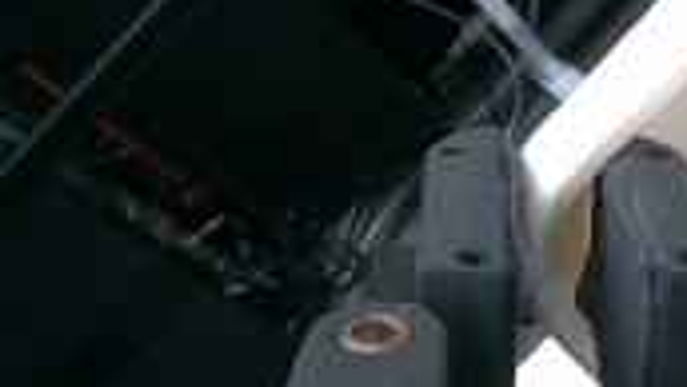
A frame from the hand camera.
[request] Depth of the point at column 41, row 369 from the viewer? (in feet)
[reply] 4.1ft
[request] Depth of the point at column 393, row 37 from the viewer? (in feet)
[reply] 6.0ft
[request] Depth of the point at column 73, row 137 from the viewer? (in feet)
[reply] 3.1ft
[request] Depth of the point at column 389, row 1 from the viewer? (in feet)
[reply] 5.7ft
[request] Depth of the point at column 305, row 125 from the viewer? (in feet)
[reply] 5.6ft
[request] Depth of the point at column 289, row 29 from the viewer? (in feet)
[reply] 5.0ft
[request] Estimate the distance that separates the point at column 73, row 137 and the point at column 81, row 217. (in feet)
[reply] 1.3ft
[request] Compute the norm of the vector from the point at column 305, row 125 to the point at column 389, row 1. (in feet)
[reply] 1.0ft
